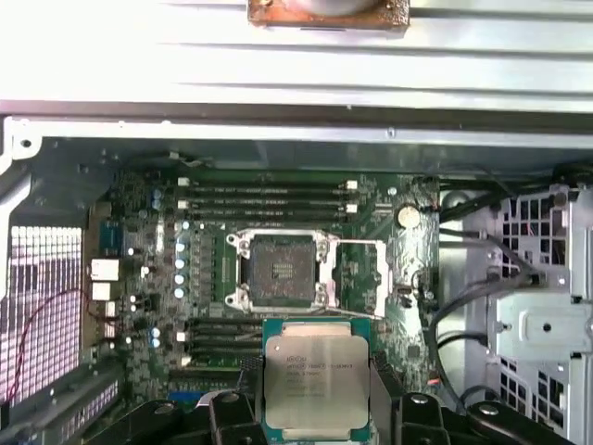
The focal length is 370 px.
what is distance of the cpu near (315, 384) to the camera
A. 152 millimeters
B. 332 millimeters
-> A.
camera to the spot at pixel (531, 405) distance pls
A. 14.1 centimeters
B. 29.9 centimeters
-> B.
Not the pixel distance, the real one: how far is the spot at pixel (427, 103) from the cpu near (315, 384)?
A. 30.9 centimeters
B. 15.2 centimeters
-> A.
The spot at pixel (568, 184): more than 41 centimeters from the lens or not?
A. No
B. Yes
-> A.
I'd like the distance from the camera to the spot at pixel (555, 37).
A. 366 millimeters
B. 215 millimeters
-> A.
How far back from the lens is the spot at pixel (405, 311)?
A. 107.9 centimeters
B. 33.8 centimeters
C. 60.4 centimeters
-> B.
